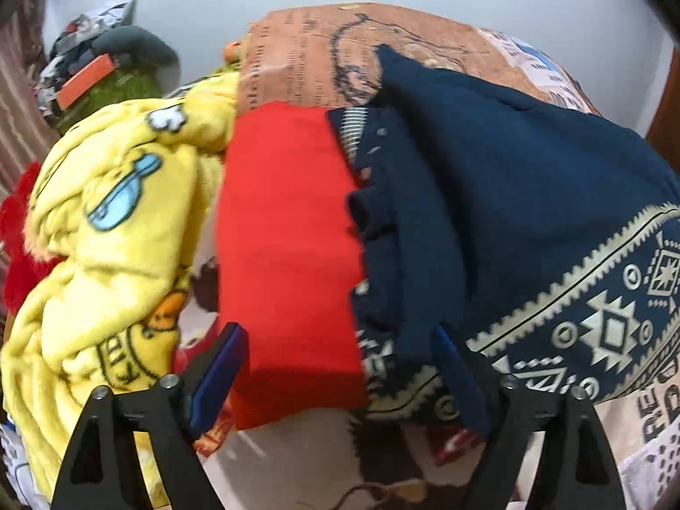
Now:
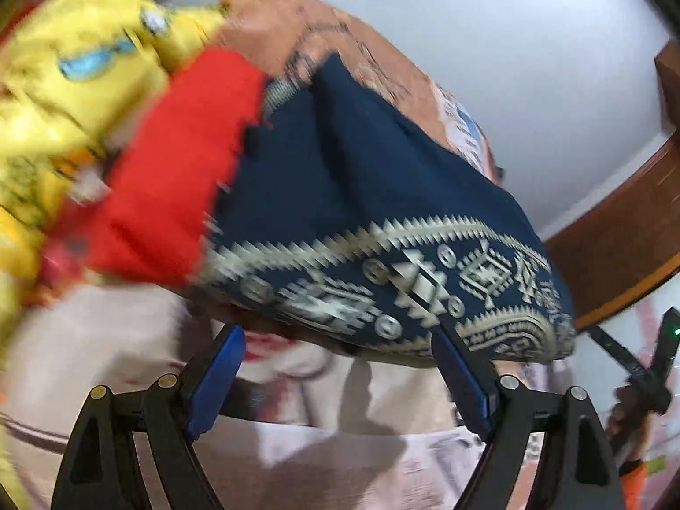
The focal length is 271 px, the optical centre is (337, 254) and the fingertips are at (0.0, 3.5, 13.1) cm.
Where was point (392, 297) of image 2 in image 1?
[588, 360]
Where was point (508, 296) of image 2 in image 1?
out of view
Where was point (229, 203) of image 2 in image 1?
[378, 307]
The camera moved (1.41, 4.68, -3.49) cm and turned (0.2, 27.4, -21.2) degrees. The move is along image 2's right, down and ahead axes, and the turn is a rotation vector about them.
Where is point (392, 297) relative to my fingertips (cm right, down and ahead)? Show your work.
Match in image 1: (588, 360)
Lens distortion: too large to triangulate
Depth ≈ 13.9 cm
Right of the camera = (x − centre x) × depth ÷ focal length = (392 − 337) × 13.9 ÷ 271 = 2.8 cm
Down from the camera = (y − centre y) × depth ÷ focal length = (297 − 254) × 13.9 ÷ 271 = 2.2 cm
Offset = (right, down, depth) − fingertips = (2.8, 2.2, 13.9) − (0.0, 3.5, 13.1) = (2.8, -1.3, 0.8) cm
Between the fingers? maybe
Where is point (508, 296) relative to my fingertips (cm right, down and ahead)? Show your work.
Match in image 1: out of view, so can't triangulate
Depth ≈ 15.5 cm
Right of the camera ≈ 11.5 cm
Down from the camera ≈ 2.8 cm
Offset = (right, down, depth) − fingertips = (11.5, 2.8, 15.5) − (0.0, 3.5, 13.1) = (11.5, -0.7, 2.4) cm
Between the fingers? no
